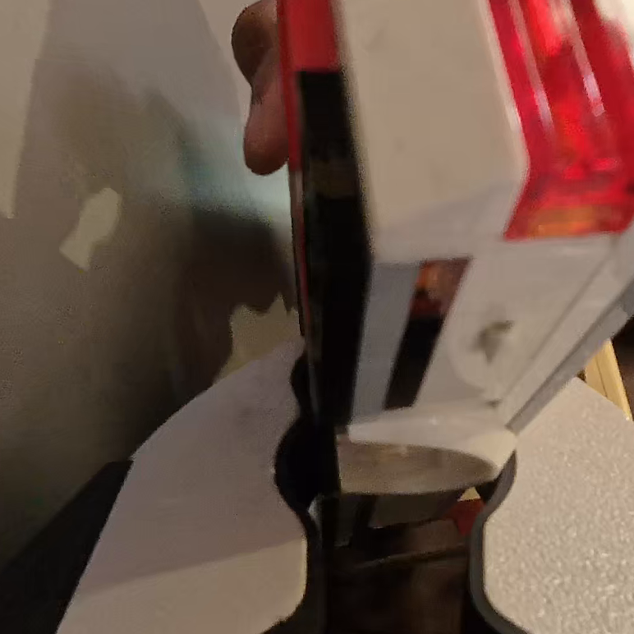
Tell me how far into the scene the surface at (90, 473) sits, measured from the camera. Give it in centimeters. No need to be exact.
It's 13 cm away.
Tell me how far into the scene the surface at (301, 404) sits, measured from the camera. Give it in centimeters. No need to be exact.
It's 11 cm away.
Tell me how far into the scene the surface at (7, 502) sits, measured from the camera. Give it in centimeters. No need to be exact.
It's 11 cm away.
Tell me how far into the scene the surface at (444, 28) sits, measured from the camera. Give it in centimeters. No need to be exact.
It's 4 cm away.
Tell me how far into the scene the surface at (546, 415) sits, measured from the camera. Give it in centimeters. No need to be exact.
It's 10 cm away.
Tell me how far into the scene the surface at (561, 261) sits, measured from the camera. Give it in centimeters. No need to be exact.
It's 4 cm away.
